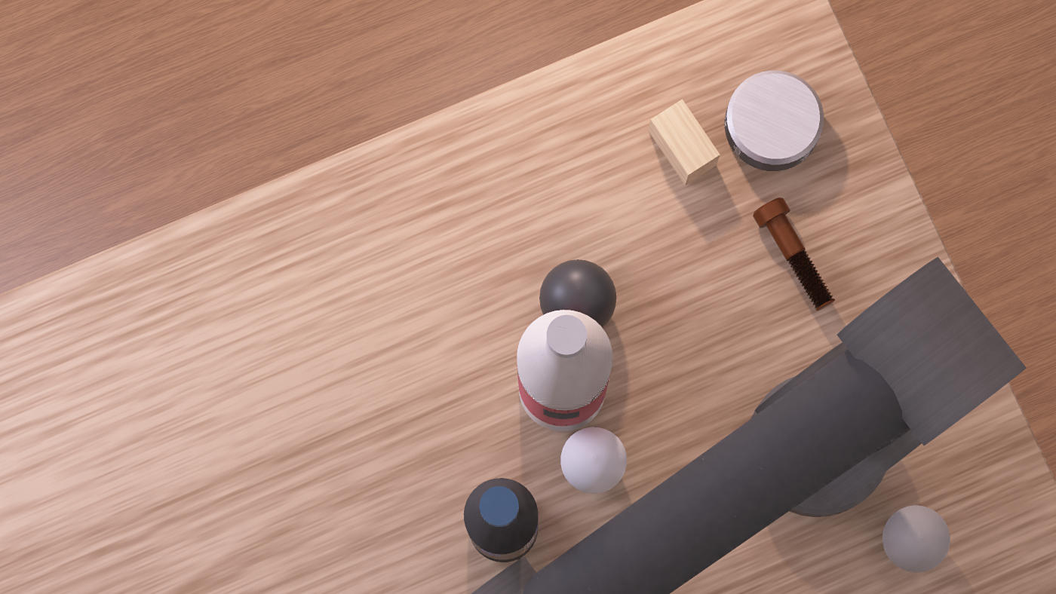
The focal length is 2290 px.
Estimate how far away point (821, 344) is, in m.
1.999
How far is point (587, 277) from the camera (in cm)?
194.6
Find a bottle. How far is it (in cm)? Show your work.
Location: (501, 519)
Endpoints: (464, 520), (538, 520)
Size in the image = 538 − 464 = 74 px
Real size ≈ 5.9 cm
Distance = focal length × real size / size in the image = 2290 × 5.9 / 74 = 182.6 cm
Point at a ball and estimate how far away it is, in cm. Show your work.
Location: (594, 460)
Endpoints: (560, 460), (626, 460)
Size in the image = 626 − 560 = 66 px
Real size ≈ 5.6 cm
Distance = focal length × real size / size in the image = 2290 × 5.6 / 66 = 194.3 cm
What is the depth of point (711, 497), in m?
1.684
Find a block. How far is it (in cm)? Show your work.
Location: (683, 142)
Endpoints: (663, 111), (704, 172)
Size in the image = √((704 − 663)² + (172 − 111)²) = 73 px
Real size ≈ 6.4 cm
Distance = focal length × real size / size in the image = 2290 × 6.4 / 73 = 200.8 cm
